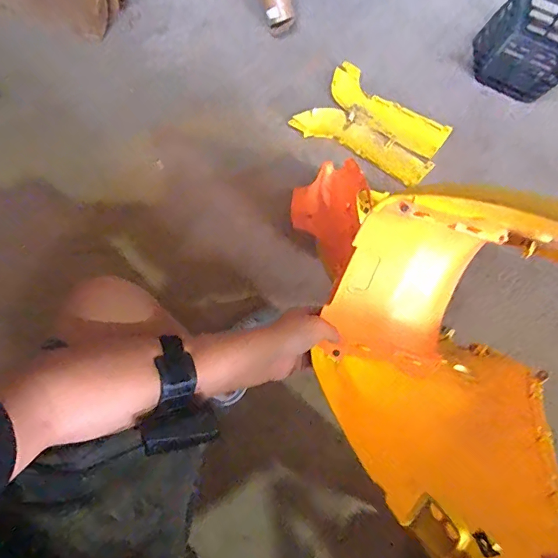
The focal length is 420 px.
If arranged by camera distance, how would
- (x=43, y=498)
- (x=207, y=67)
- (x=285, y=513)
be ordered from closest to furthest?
1. (x=43, y=498)
2. (x=285, y=513)
3. (x=207, y=67)

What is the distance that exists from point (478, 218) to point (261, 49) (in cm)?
113.0

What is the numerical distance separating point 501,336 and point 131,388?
0.938 metres

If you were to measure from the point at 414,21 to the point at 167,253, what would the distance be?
116.0cm

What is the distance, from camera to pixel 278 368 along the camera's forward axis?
46.8 centimetres

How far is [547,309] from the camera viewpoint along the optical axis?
96.5 cm

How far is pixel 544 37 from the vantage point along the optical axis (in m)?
1.282

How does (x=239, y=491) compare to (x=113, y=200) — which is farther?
(x=113, y=200)

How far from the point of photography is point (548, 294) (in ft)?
3.162

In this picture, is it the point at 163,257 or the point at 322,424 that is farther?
the point at 163,257

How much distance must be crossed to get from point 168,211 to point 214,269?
23.4cm

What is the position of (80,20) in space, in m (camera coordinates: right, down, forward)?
(-0.679, -0.880, 1.454)

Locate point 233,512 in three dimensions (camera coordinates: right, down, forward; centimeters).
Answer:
(-9.2, 47.0, 82.3)

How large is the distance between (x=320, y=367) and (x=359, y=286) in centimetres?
13.3

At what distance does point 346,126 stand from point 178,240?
0.568 m

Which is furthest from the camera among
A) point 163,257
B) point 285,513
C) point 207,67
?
point 207,67

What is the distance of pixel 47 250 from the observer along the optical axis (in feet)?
3.708

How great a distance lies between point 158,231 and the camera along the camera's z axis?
1.170 m

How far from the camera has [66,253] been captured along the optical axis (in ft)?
3.669

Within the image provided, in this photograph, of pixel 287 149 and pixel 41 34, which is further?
pixel 41 34

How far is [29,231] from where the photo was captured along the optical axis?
44.91 inches

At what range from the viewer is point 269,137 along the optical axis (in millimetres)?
1225

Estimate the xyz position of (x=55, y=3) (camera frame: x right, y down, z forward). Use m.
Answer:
(-0.754, -0.923, 1.435)
